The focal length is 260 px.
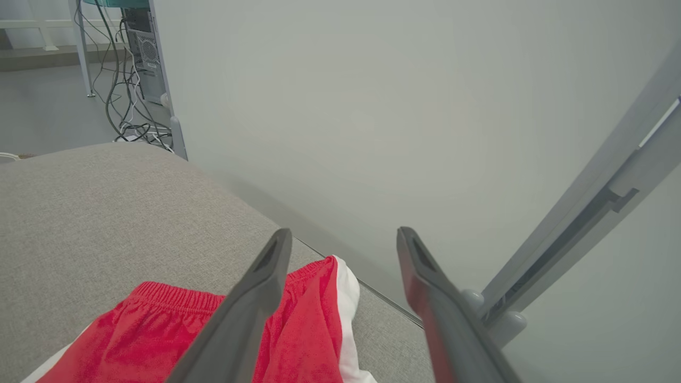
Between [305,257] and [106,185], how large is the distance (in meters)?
0.290

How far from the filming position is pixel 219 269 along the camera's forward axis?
26.4cm

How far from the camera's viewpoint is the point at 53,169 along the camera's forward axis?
357 mm

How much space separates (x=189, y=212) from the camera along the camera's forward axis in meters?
0.327

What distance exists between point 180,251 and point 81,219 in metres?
0.126

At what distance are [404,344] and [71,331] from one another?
271 mm

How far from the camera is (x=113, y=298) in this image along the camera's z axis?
217mm

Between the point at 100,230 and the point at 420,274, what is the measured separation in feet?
1.131

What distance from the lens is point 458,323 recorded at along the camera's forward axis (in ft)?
0.214

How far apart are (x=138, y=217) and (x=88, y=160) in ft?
0.615

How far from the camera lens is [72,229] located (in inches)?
10.67

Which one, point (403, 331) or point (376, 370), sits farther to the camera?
point (403, 331)

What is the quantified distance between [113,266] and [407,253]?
286 mm

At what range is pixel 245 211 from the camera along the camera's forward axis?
1.159ft

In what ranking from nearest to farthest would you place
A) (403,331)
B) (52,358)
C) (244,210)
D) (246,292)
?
(246,292) → (52,358) → (403,331) → (244,210)

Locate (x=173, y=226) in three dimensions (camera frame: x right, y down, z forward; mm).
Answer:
(-193, 17, 301)

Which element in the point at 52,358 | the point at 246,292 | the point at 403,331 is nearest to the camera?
the point at 246,292

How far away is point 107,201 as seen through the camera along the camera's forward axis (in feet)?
1.035

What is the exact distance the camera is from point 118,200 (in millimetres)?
320

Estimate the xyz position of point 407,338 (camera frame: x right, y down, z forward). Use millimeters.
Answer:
(63, 120, 248)

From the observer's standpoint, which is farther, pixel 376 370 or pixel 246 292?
pixel 376 370

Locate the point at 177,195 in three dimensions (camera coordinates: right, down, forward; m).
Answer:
(-0.221, -0.023, 0.352)
